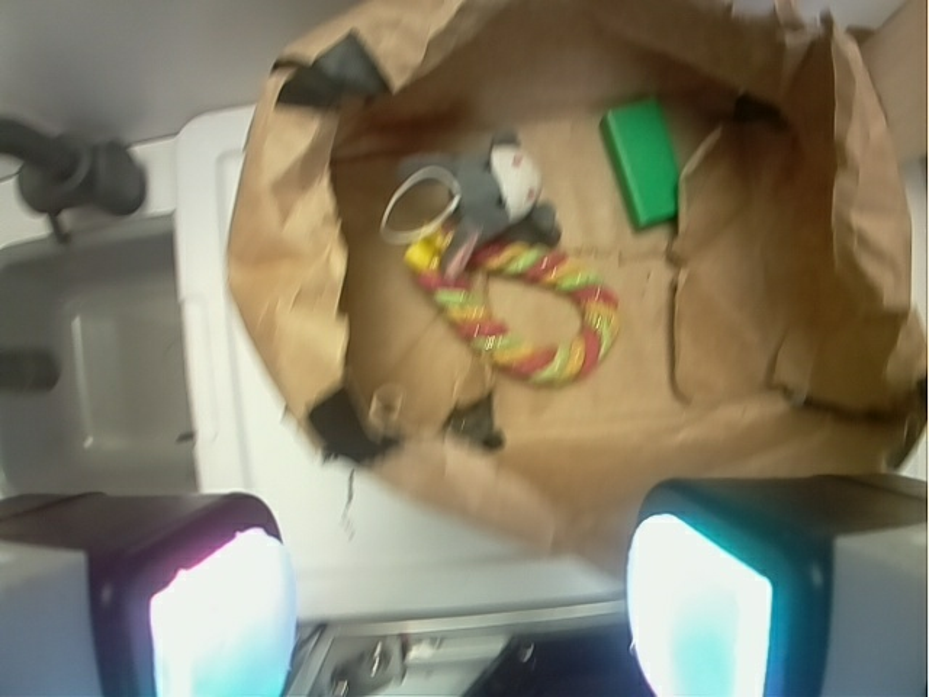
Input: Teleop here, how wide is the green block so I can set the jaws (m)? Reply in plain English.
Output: The green block is roughly 0.031 m across.
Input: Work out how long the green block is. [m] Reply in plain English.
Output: At full length, the green block measures close to 0.063 m.
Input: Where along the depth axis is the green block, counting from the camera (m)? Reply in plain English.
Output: Looking through the camera, the green block is about 0.241 m away.
